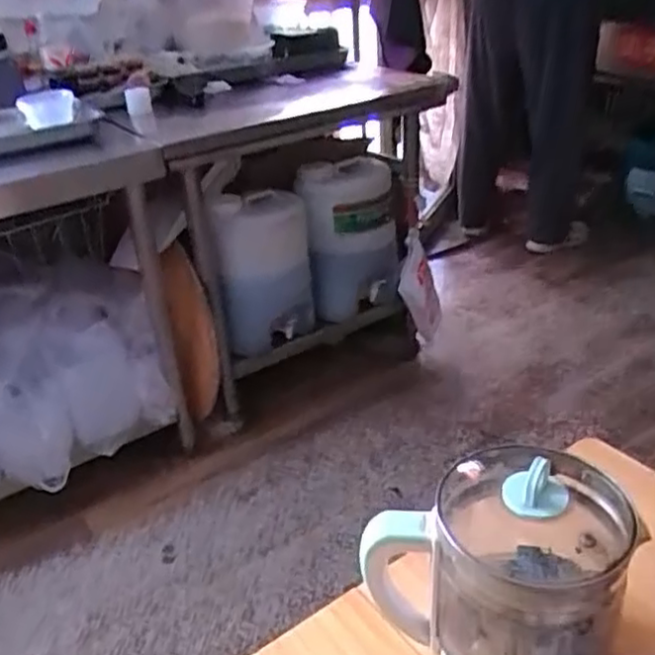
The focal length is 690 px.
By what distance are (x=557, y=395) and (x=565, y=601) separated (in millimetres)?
1440

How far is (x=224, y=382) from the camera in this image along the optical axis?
1772 millimetres

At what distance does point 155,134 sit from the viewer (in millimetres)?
1561

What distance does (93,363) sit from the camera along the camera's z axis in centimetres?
157.3

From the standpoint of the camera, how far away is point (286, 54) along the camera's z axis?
2.14 metres

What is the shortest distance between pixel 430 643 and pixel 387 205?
1.47 m

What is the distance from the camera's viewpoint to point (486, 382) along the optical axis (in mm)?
1955

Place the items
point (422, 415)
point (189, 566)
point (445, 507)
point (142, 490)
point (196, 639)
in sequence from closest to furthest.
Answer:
point (445, 507), point (196, 639), point (189, 566), point (142, 490), point (422, 415)

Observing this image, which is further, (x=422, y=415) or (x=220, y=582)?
(x=422, y=415)

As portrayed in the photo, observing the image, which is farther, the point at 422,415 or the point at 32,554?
the point at 422,415

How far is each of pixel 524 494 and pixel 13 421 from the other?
1.29 meters

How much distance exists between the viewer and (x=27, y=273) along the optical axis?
5.300ft

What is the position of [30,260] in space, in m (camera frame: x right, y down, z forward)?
(-0.733, -0.165, 1.696)

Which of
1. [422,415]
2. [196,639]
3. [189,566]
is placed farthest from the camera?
[422,415]

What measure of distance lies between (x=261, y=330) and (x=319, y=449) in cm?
34.1

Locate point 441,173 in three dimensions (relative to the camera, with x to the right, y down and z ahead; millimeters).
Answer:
(472, -636, 2842)

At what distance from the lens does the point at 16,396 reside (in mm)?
1517

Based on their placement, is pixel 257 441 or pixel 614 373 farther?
pixel 614 373

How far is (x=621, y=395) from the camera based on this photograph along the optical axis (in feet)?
6.08

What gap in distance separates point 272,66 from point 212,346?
0.93m

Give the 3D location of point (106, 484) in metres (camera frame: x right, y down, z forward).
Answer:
(-0.504, 0.357, 1.567)

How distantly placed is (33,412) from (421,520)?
1.19 meters

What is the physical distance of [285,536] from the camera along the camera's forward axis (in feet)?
5.01
